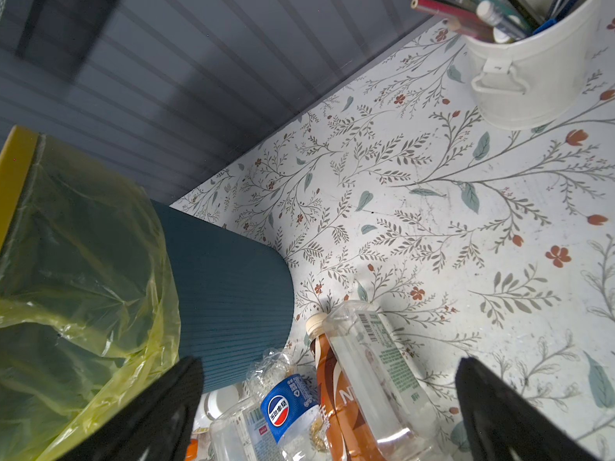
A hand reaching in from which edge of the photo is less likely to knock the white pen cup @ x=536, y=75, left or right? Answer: left
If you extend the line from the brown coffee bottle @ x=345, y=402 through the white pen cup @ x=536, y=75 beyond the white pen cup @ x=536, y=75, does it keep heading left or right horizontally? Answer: right
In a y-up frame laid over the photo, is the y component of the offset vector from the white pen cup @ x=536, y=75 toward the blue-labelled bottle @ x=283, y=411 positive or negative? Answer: negative
